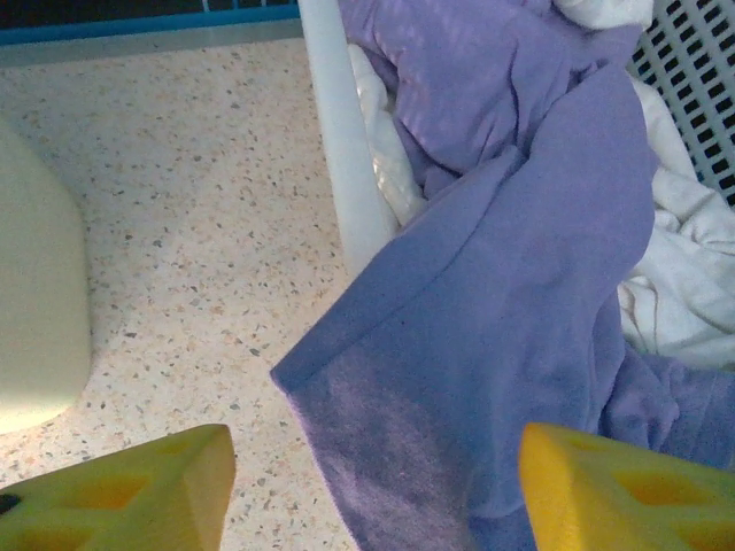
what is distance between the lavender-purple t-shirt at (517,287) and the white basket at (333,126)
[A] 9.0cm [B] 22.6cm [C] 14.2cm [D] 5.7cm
A
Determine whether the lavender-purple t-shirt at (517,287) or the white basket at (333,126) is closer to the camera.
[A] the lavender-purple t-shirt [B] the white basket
B
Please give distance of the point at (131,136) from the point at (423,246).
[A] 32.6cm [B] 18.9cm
B
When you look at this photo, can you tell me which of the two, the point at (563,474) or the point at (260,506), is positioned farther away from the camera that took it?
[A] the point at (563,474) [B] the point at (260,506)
B
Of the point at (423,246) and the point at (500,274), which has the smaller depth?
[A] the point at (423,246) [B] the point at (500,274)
A
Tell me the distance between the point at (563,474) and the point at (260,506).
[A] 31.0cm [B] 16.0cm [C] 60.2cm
B
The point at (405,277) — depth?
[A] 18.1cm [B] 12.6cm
B
